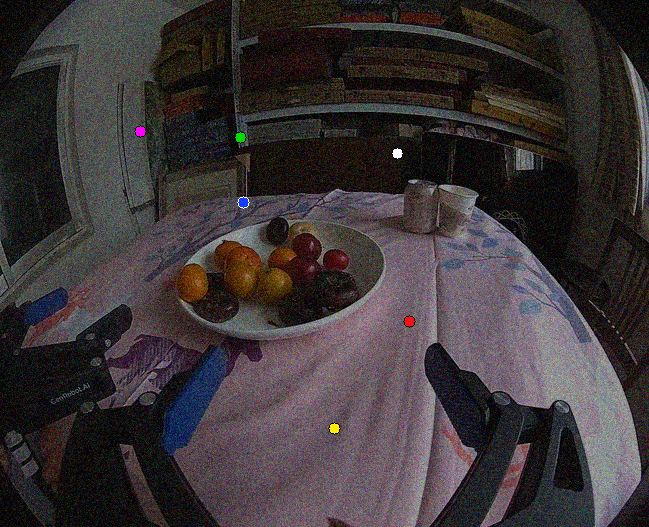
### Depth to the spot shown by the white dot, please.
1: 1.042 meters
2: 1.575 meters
1

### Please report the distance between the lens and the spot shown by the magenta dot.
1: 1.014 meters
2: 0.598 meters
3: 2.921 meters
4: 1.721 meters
1

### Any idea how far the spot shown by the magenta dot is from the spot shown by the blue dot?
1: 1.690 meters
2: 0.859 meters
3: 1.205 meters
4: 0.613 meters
3

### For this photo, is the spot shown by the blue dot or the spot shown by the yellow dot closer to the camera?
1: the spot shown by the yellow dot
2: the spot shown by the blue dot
1

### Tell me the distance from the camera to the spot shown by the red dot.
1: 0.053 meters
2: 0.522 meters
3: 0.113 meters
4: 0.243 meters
4

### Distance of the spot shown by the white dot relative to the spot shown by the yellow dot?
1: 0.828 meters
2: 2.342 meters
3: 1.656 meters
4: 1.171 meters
4

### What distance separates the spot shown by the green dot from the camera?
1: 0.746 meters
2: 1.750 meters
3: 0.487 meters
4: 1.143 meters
4

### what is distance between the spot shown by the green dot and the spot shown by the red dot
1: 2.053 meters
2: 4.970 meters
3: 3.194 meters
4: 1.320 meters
4

